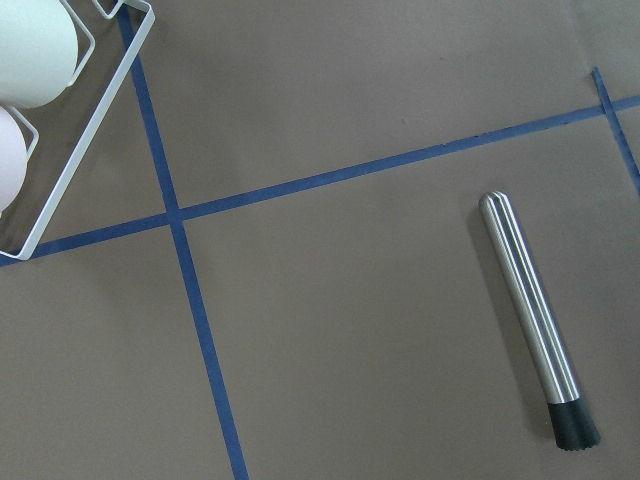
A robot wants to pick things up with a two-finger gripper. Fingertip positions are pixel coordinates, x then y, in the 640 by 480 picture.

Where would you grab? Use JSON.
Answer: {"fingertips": [[504, 322], [557, 305]]}

